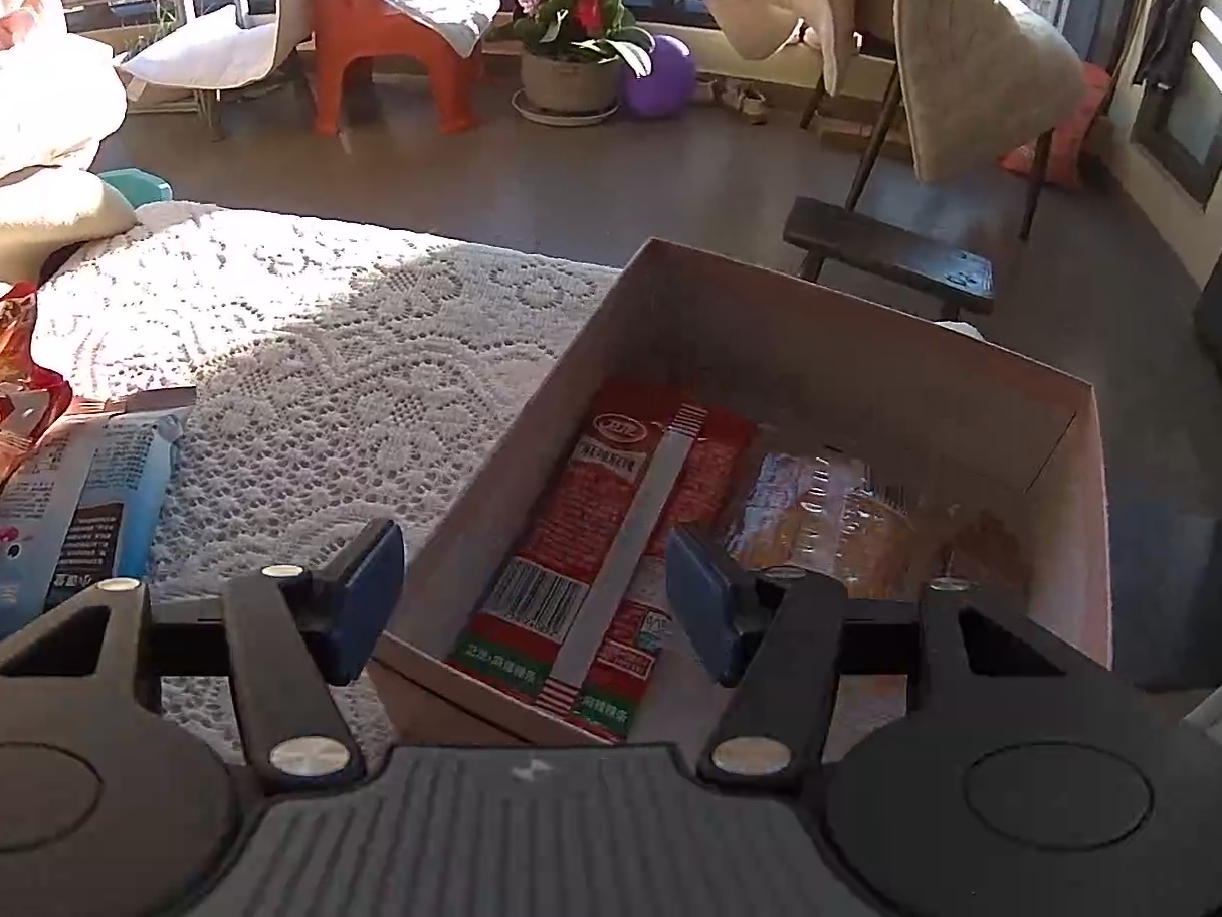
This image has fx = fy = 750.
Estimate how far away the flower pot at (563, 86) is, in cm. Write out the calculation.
True size ≈ 23.2 cm
Edges: (522, 83), (618, 92)
Size in the image = √((618 − 522)² + (92 − 83)²) = 96 px
Depth = focal length × true size ÷ size in the image = 750 × 23.2 ÷ 96 = 181.2 cm
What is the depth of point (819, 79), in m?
1.72
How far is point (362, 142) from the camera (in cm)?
170.8
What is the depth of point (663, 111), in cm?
174.8
